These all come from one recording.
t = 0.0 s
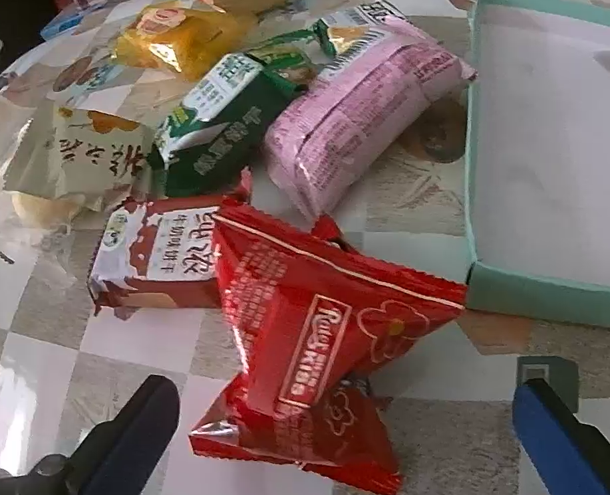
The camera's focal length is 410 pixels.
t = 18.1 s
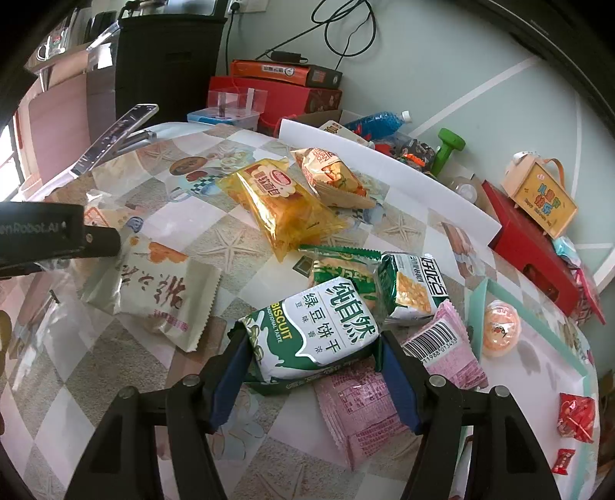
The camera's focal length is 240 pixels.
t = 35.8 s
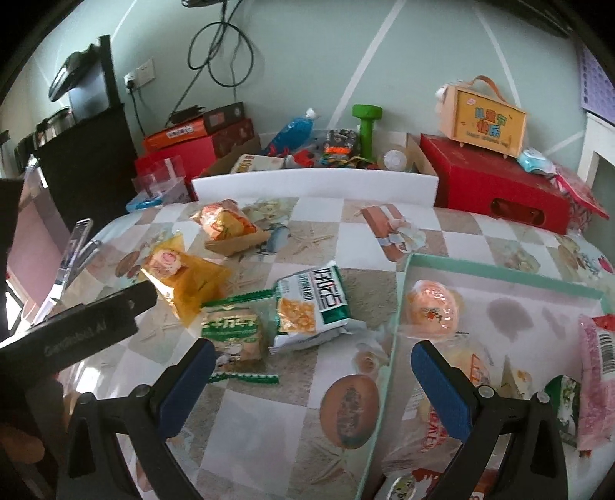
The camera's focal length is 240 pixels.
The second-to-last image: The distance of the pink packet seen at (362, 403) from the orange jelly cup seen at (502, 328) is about 152 mm.
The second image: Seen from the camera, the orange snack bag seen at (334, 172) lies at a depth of 216 mm.
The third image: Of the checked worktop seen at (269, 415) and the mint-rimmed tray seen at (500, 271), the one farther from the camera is the mint-rimmed tray.
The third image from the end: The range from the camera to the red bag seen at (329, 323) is 97 mm.
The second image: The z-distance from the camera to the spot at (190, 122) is 404 mm.
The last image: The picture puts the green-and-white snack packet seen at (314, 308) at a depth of 170 mm.
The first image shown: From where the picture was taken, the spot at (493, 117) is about 189 mm away.
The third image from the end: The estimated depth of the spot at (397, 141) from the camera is 194 mm.
